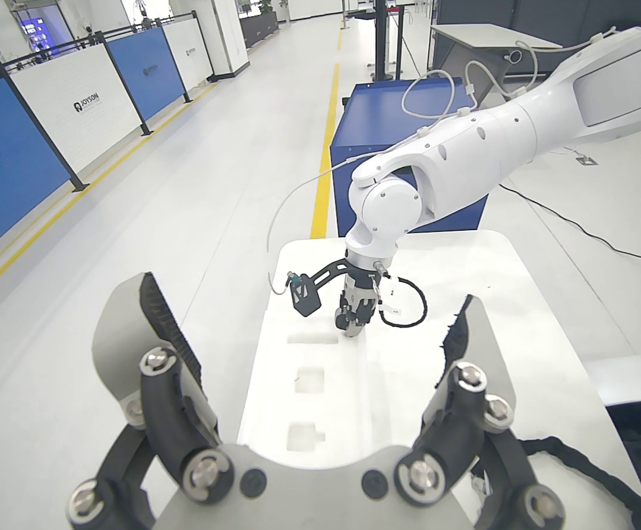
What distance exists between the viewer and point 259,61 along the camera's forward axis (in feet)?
19.893

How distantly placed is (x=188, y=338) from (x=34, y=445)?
2.451 ft

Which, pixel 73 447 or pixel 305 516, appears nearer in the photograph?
pixel 305 516

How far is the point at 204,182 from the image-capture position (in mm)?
2546

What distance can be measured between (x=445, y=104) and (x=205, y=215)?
1772mm

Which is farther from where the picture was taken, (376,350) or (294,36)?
(294,36)

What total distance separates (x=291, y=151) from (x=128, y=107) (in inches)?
94.71

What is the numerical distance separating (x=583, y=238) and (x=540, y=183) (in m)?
0.598

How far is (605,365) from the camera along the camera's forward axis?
70.8cm

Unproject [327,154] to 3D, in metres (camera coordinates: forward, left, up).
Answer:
(2.651, -0.059, 1.006)

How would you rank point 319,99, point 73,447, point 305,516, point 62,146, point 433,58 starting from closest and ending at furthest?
1. point 305,516
2. point 73,447
3. point 62,146
4. point 433,58
5. point 319,99

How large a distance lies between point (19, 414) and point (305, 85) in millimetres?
4848

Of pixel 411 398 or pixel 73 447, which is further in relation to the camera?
pixel 73 447

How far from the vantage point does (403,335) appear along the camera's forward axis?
558mm

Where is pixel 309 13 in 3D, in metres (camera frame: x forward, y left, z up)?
(6.314, 0.234, 5.516)

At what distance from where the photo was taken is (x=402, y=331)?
56.6 cm

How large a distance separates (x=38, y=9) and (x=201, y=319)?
5.718 meters

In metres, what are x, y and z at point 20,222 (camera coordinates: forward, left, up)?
(2.376, 2.694, 0.396)

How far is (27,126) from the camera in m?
2.335

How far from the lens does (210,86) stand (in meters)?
5.305

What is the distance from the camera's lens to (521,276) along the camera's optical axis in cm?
63.1

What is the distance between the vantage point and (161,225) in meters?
2.118

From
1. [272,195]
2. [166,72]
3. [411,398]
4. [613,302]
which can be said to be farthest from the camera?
[166,72]
